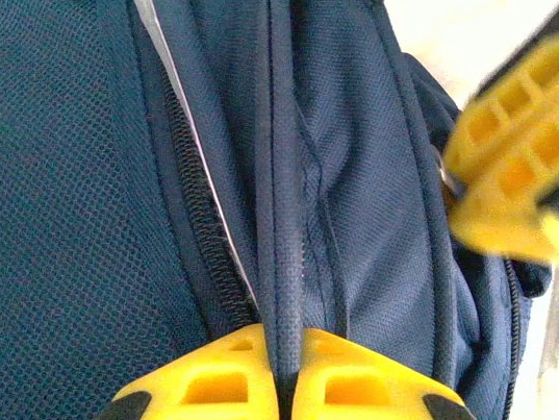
The camera is separated from the spot at pixel <111, 307> by 103 mm.
When the spot at pixel <409, 198> and the spot at pixel <558, 310> are compared by distance to the camera, the closer is the spot at pixel <409, 198>.
From the viewpoint of this photo, the spot at pixel <111, 50> is 120 mm away.
The spot at pixel <440, 230> is at a depth of 117 mm.
The distance from the spot at pixel <409, 198> to the spot at pixel <408, 262> is 18 mm.
